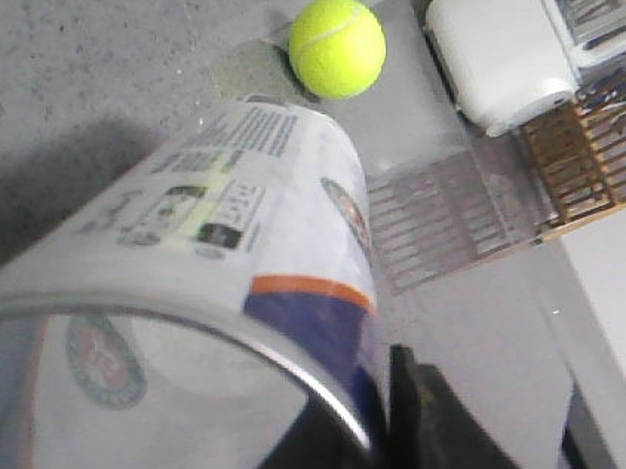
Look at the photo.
Pick the farther one: pixel <131, 459> or pixel <368, 74>.
a) pixel <368, 74>
b) pixel <131, 459>
a)
In this picture, how far from the camera is pixel <343, 135>?
a) 238 millimetres
b) 1107 millimetres
c) 2391 millimetres
d) 513 millimetres
a)
Pick the farther one: pixel <150, 316> or pixel <42, 353>.
a) pixel <150, 316>
b) pixel <42, 353>
b)
Depth estimate for pixel <236, 413>, please.
a) 170 millimetres
b) 326 millimetres
a)
